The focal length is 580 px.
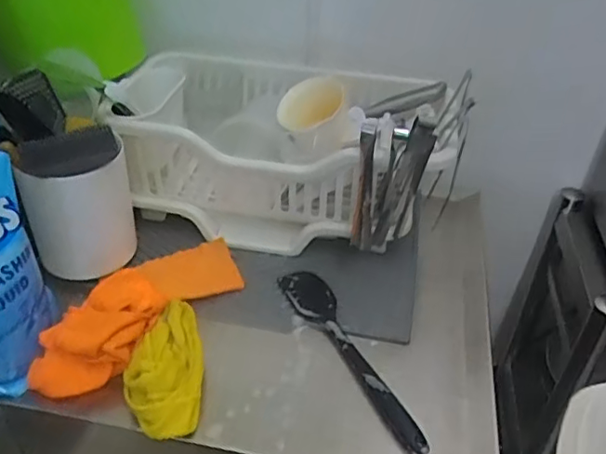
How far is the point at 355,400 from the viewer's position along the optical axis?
577 mm

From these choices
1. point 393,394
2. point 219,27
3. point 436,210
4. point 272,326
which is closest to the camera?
point 393,394

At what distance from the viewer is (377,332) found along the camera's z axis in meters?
0.658

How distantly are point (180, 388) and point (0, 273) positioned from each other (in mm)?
188

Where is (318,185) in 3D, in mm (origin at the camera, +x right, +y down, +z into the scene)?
(19, -50, 706)

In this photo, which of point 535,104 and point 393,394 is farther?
point 535,104

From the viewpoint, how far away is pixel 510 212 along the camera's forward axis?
1011mm

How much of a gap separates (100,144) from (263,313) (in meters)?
0.257

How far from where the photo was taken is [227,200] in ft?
2.411

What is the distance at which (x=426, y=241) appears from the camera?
2.713 ft

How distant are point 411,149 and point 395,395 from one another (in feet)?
0.866

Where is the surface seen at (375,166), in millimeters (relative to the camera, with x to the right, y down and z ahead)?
(81, -69, 656)

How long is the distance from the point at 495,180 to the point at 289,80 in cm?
37.3

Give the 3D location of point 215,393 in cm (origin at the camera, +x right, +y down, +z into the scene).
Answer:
(-8.7, 16.5, 57.4)

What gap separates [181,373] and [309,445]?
0.450 ft

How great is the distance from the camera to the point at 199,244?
2.448ft

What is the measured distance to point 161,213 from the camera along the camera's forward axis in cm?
76.3

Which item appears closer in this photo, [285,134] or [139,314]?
[139,314]

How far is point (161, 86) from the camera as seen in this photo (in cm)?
74.1

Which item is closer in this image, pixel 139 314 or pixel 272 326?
pixel 139 314

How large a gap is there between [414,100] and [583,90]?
400mm

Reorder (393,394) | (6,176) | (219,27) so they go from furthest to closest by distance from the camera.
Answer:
(219,27) > (393,394) > (6,176)

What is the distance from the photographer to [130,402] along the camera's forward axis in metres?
0.546
